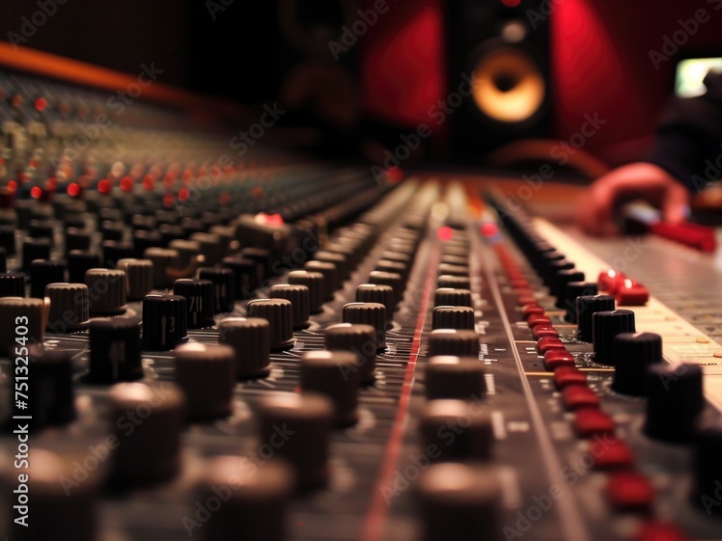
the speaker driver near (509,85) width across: 0.6ft.
